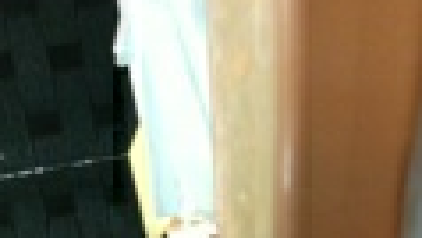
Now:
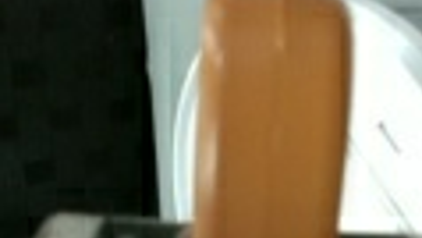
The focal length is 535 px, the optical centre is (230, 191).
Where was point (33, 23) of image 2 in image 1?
out of view
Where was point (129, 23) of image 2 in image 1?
out of view
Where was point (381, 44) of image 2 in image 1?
out of view
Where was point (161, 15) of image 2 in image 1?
out of view
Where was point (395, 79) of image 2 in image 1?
out of view
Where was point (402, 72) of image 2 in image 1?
out of view
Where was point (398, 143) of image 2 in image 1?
out of view
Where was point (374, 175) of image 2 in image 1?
out of view
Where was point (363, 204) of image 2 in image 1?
out of view
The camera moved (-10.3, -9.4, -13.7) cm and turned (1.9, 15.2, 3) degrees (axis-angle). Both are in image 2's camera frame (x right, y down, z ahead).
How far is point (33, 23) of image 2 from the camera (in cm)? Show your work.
In image 1: out of view, so can't triangulate
Estimated depth ≈ 60.2 cm
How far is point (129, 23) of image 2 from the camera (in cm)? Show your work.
In image 1: out of view, so can't triangulate
Estimated depth ≈ 65.5 cm
